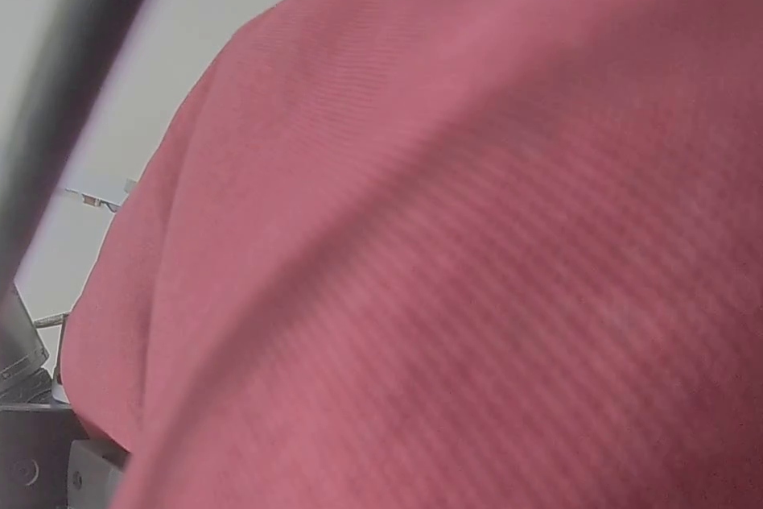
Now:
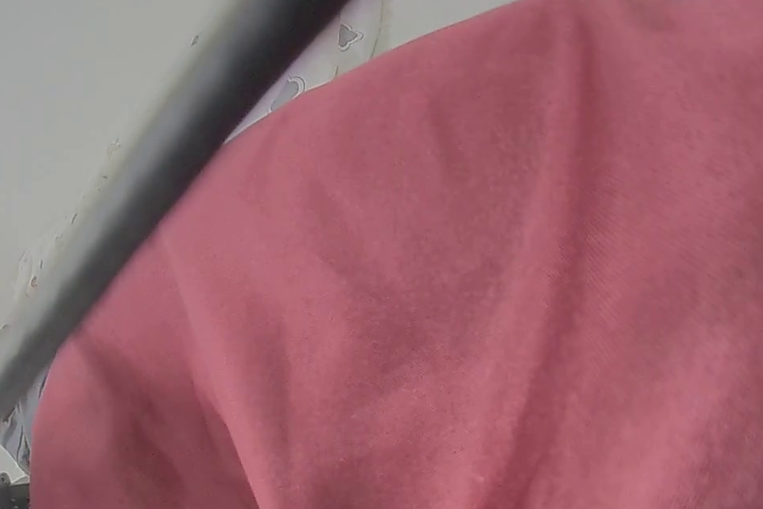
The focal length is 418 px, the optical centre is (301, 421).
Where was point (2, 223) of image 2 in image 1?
[177, 60]
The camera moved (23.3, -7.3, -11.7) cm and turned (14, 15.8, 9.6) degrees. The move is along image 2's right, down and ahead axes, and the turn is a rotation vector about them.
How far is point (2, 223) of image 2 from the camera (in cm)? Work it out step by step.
Match in image 1: (177, 60)
Lens distortion: too large to triangulate
Depth: about 130.3 cm
